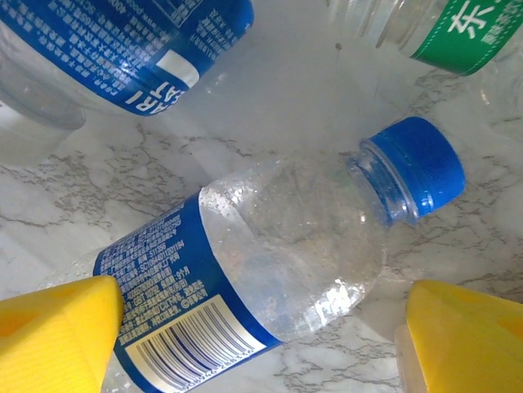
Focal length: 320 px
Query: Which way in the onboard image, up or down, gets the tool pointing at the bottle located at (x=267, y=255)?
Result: up
